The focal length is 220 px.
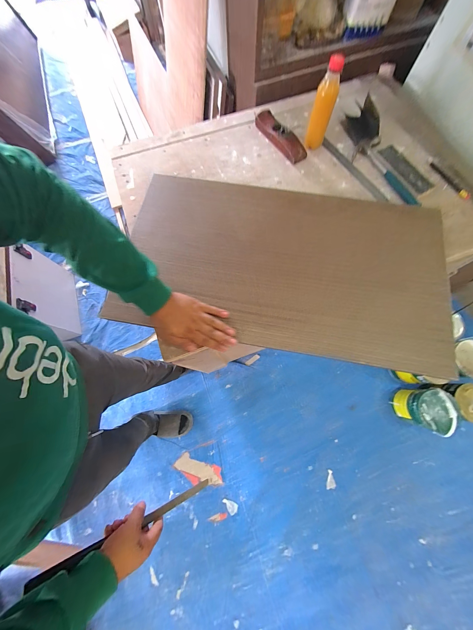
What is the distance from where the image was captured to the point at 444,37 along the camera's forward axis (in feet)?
2.06

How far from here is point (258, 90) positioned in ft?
2.42

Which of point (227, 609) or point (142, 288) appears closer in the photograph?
point (142, 288)

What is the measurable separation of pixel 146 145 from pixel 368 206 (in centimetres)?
64.0

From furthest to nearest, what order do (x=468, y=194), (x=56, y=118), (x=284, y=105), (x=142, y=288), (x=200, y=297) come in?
(x=56, y=118) > (x=284, y=105) > (x=468, y=194) > (x=200, y=297) > (x=142, y=288)

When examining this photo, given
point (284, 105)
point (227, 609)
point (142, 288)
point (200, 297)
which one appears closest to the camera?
point (142, 288)

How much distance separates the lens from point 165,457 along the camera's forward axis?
108.3cm

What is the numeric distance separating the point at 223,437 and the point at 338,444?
1.858ft

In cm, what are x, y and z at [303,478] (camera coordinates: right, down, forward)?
(31.6, 76.8, 103.9)

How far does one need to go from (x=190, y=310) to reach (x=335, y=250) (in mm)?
358

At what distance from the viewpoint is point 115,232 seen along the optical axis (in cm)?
36.1

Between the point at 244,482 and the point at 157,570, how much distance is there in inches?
19.47

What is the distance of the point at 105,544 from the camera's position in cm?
36.4

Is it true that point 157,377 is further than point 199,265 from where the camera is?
Yes

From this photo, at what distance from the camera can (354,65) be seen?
78.4cm

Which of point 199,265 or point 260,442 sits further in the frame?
point 260,442

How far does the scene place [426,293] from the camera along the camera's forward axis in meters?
0.48

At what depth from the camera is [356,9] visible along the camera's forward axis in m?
0.65

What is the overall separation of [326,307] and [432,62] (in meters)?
0.87

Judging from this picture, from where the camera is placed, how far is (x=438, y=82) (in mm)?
665

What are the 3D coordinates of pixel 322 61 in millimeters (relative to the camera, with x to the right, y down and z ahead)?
(277, -818, 713)

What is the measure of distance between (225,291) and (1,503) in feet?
1.35

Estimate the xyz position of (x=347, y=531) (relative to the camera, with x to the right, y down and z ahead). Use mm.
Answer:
(496, 971, 990)
